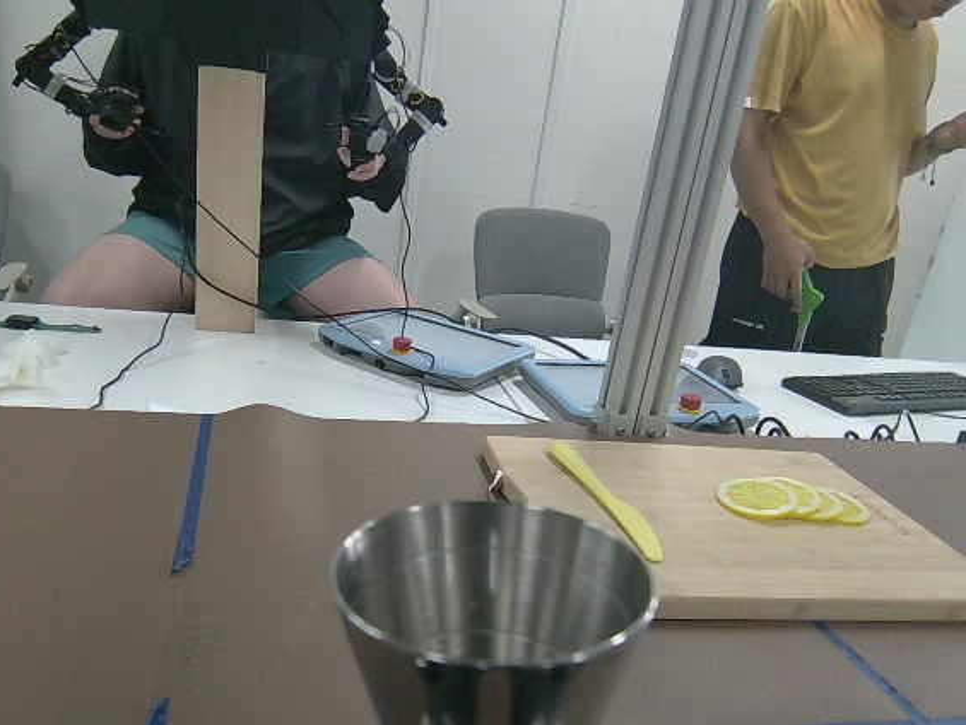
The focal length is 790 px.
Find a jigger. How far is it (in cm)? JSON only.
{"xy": [493, 614], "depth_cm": 14.9}
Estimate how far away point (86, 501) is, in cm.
54.8
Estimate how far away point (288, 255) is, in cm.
158.8
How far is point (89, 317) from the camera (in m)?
1.281
